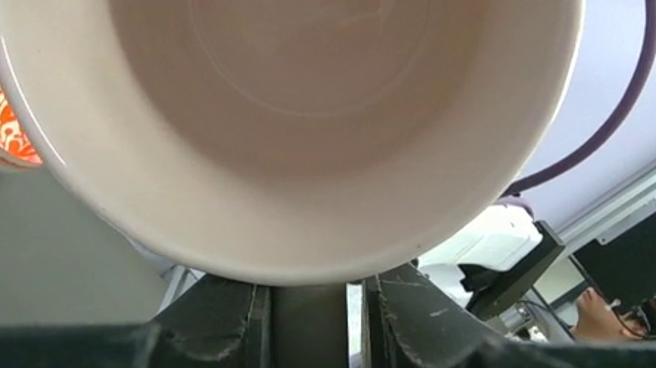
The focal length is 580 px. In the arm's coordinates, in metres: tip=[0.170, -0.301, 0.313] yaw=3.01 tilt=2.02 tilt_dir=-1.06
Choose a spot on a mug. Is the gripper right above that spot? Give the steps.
Mug: pixel (282, 19)
Going straight down, the gripper lands: below the image
Gap right in the image ≈ -0.045 m
Gap up in the image ≈ -0.020 m, ignoring height (the point only appears above the landing spot because of the viewpoint)
Image right, in the arm's axes = (cos(yaw), sin(yaw)) = (cos(3.01), sin(3.01)) = (-0.991, 0.131)
Image up, in the arm's axes = (-sin(yaw), cos(yaw)) = (-0.131, -0.991)
Move = gap right * image right + gap up * image up = -0.045 * (-0.991, 0.131) + (-0.020) * (-0.131, -0.991) = (0.047, 0.014) m
New position = tip + move = (0.170, -0.301) + (0.047, 0.014) = (0.217, -0.287) m
Length of the move = sqrt(0.047^2 + 0.014^2) = 0.049 m
Lined up (within 0.02 m)? 0.049 >= 0.02, so no
